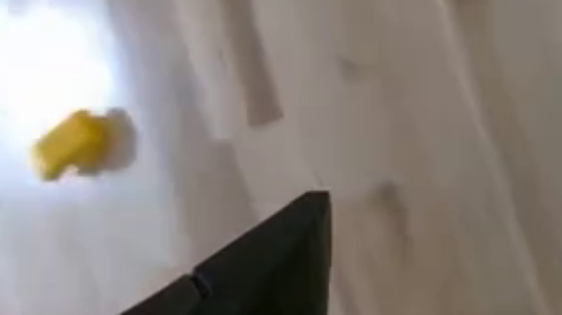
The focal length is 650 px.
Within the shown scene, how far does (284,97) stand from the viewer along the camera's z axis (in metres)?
0.29

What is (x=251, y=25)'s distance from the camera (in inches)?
11.65

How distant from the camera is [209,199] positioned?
322 millimetres

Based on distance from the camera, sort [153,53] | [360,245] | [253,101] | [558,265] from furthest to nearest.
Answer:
[153,53] > [253,101] > [360,245] > [558,265]

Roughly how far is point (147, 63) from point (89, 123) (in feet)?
0.15

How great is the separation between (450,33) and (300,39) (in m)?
0.07

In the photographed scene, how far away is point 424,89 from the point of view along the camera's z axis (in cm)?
24.8

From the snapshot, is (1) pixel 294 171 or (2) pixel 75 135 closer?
(1) pixel 294 171

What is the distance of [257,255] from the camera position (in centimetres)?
8.3

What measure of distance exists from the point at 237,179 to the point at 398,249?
0.283 feet

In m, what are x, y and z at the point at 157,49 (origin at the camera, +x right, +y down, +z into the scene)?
(-0.059, -0.054, 0.333)

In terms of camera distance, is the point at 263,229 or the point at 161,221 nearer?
the point at 263,229

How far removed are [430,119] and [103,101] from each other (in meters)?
0.19

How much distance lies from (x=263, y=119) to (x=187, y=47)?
0.184 feet

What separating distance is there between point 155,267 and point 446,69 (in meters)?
0.19

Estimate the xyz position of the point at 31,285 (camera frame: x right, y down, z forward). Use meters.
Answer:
(-0.142, 0.074, 0.413)

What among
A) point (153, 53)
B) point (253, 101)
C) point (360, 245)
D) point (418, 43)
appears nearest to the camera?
point (418, 43)

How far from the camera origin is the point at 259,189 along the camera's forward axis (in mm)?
303

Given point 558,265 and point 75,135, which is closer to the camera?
point 558,265

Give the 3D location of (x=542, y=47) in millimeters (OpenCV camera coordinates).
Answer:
(93, -39, 218)

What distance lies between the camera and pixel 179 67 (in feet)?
1.07

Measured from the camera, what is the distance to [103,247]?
37.1cm

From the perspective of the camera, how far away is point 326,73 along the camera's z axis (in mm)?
275
